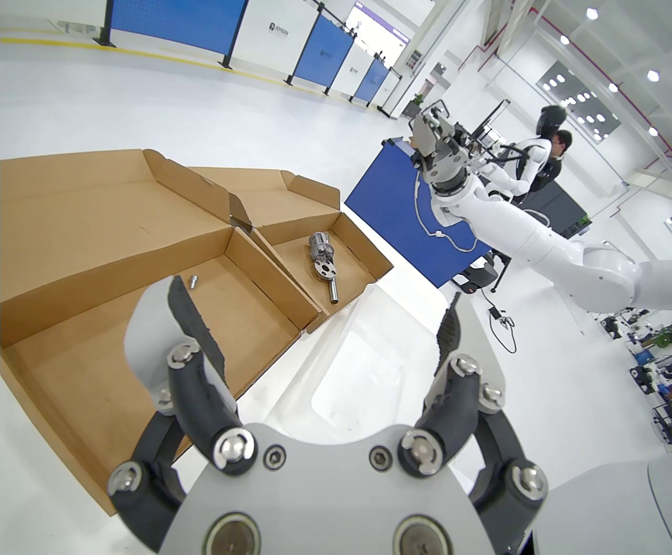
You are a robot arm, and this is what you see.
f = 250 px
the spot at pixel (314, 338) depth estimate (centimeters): 46
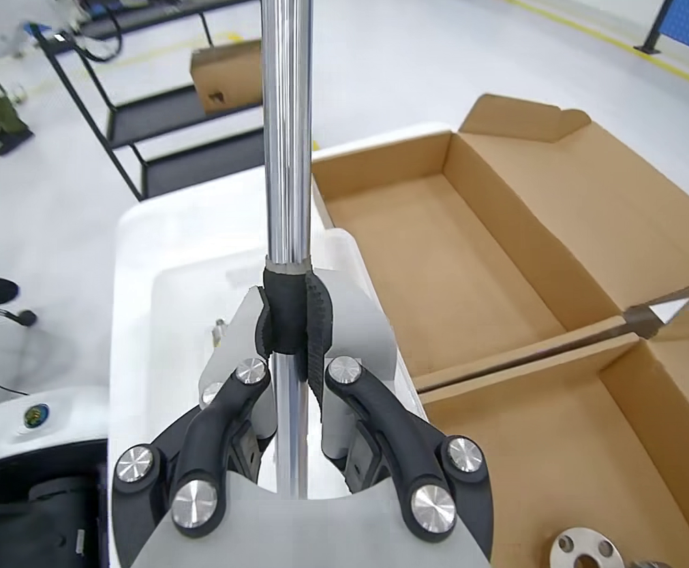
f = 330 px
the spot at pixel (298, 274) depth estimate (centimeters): 11
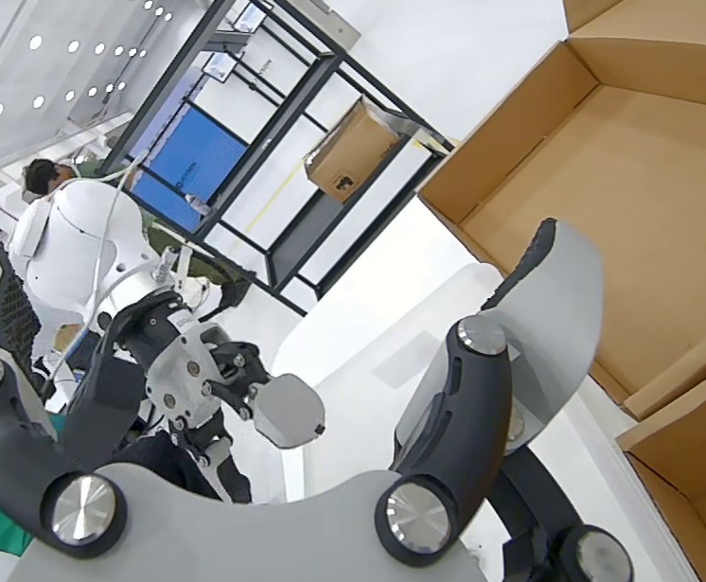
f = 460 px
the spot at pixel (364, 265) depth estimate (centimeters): 65
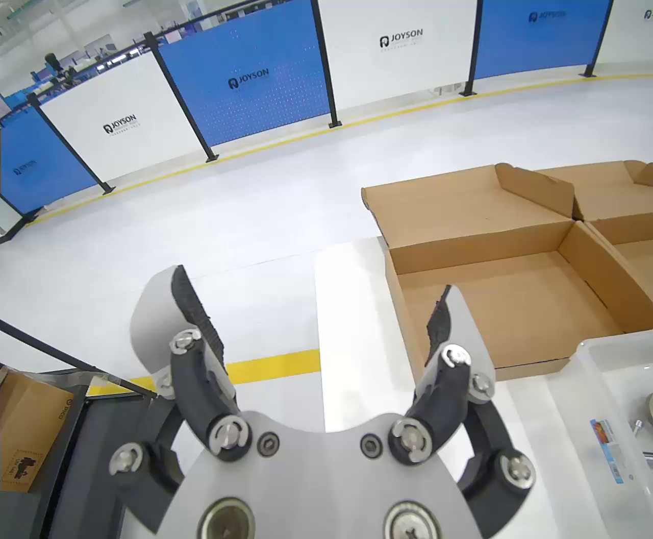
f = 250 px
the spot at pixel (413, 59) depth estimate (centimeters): 212
